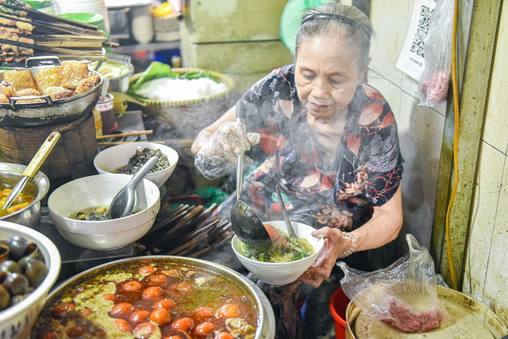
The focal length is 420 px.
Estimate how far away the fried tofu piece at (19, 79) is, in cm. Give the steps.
Edges: (3, 79), (33, 78)
Real size ~ 17.6 cm
Size in the image = sqrt((33 - 3)**2 + (79 - 78)**2) = 30 px
Distance from the camera = focal length * real size / size in the image = 420 * 17.6 / 30 = 246.4 cm
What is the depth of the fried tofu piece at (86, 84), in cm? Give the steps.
Edges: (74, 90), (98, 79)
Real size ~ 14.7 cm
Size in the image = sqrt((98 - 74)**2 + (90 - 79)**2) = 26 px
Distance from the camera = focal length * real size / size in the image = 420 * 14.7 / 26 = 237.5 cm
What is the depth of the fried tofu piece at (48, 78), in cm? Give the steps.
Edges: (34, 79), (59, 70)
Real size ~ 15.8 cm
Size in the image = sqrt((59 - 34)**2 + (79 - 70)**2) = 27 px
Distance from the camera = focal length * real size / size in the image = 420 * 15.8 / 27 = 245.8 cm
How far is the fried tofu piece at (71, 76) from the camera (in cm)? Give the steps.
Edges: (59, 72), (88, 72)
Real size ~ 17.6 cm
Size in the image = 88 - 59 = 29 px
Distance from the camera = focal length * real size / size in the image = 420 * 17.6 / 29 = 254.9 cm
